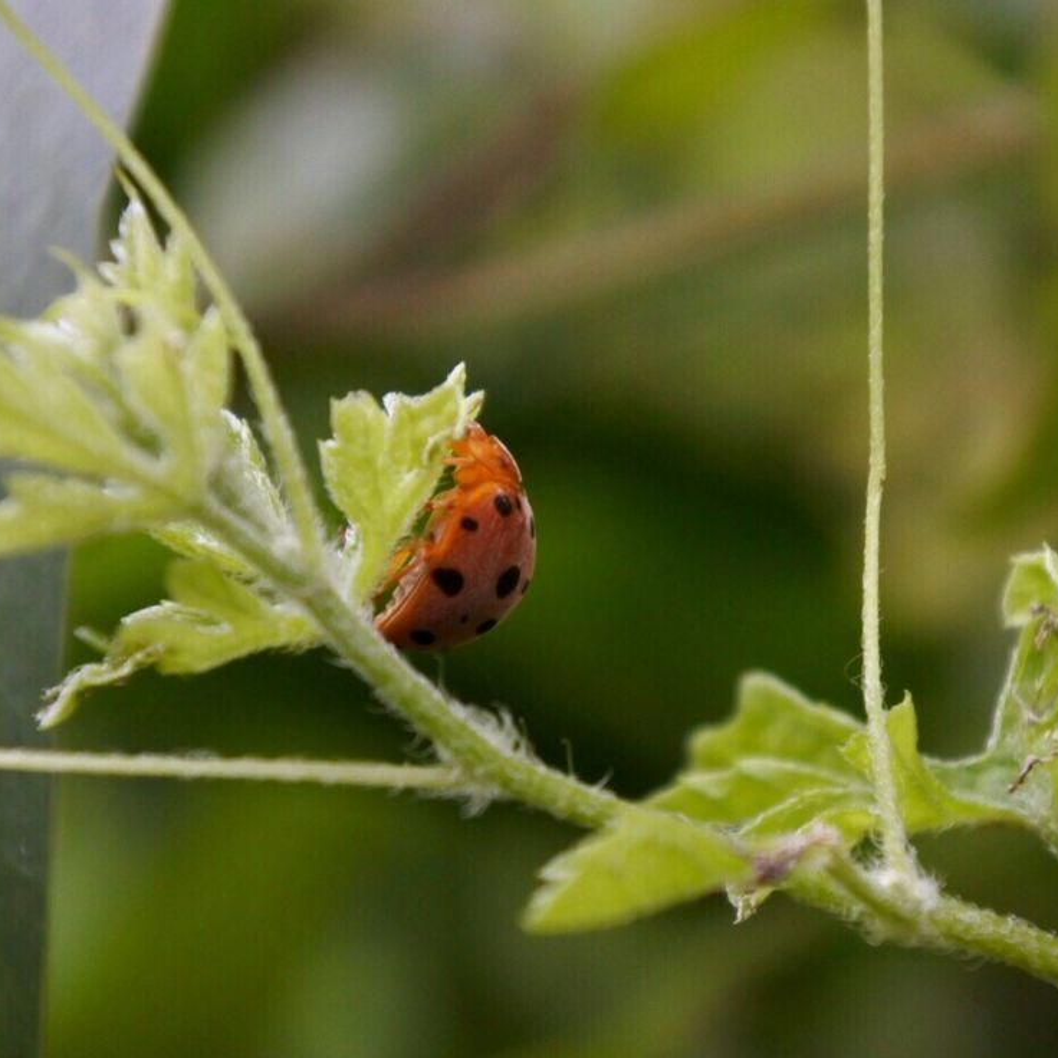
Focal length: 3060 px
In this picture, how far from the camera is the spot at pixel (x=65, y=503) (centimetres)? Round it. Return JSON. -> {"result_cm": 9}
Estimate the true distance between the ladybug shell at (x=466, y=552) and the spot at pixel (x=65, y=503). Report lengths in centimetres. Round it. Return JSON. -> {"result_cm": 3}
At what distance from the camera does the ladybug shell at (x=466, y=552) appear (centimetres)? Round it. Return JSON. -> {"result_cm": 11}
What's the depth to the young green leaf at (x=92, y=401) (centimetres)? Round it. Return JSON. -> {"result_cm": 9}
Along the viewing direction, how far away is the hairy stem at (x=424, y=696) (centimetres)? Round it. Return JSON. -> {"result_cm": 9}
